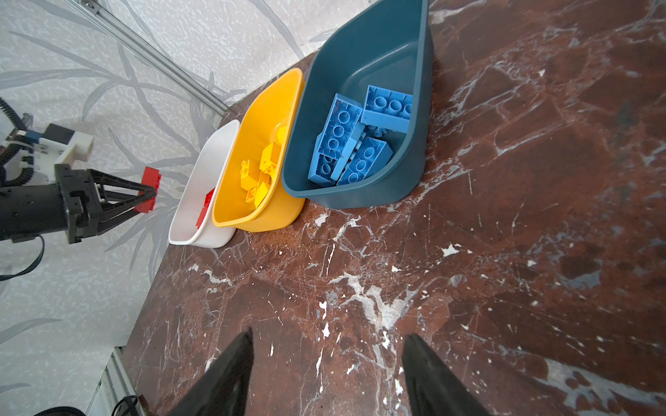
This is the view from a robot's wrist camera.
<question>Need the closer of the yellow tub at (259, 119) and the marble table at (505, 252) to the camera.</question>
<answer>marble table</answer>
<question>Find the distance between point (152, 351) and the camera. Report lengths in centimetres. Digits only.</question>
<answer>47.3</answer>
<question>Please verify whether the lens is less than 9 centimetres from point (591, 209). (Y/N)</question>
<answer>N</answer>
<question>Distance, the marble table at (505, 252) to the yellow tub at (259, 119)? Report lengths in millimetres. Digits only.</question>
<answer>421</answer>
